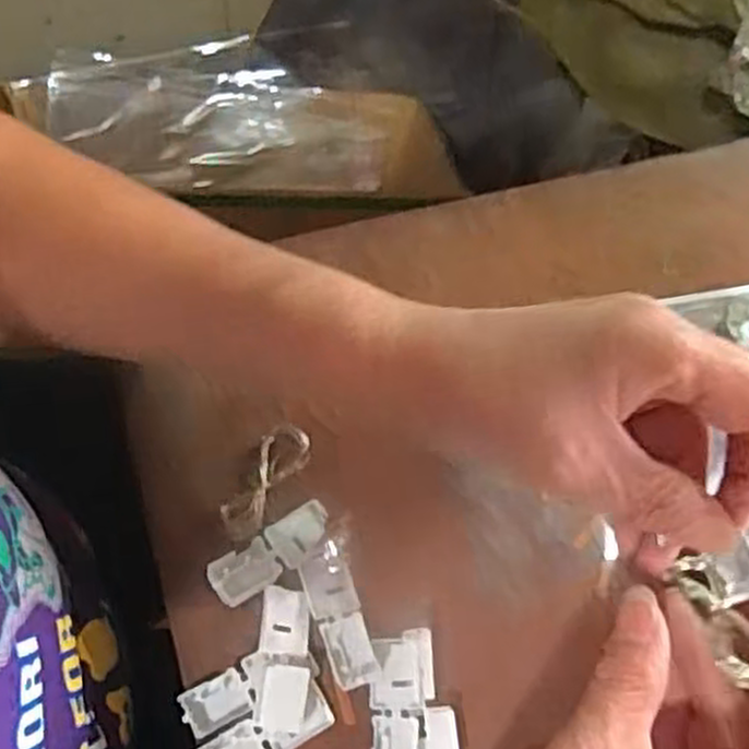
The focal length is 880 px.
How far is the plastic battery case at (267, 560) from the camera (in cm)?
35.5
